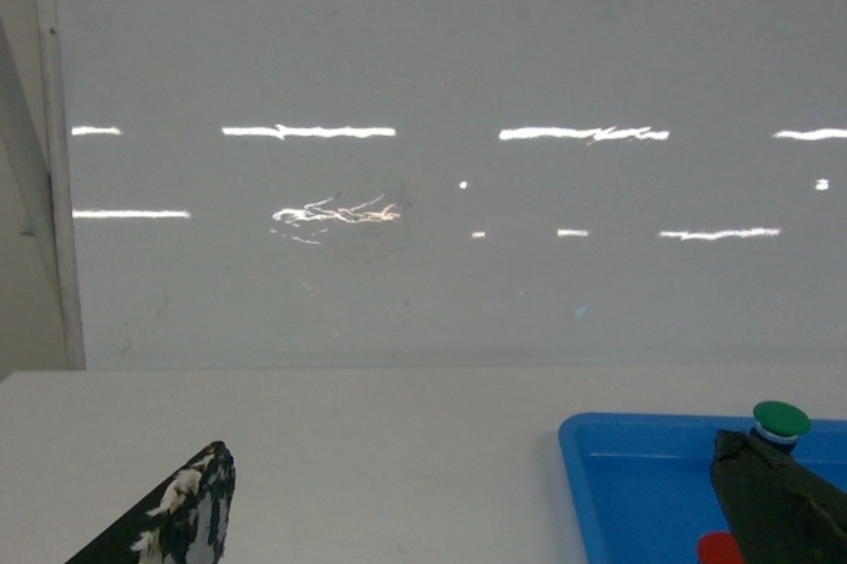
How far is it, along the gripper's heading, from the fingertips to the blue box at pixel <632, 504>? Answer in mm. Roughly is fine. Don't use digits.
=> Two hundred forty millimetres
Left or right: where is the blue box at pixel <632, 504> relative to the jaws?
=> Right
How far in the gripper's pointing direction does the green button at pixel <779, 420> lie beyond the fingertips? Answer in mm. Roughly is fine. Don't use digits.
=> Two hundred fifty-four millimetres
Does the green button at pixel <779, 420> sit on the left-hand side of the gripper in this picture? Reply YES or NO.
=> NO
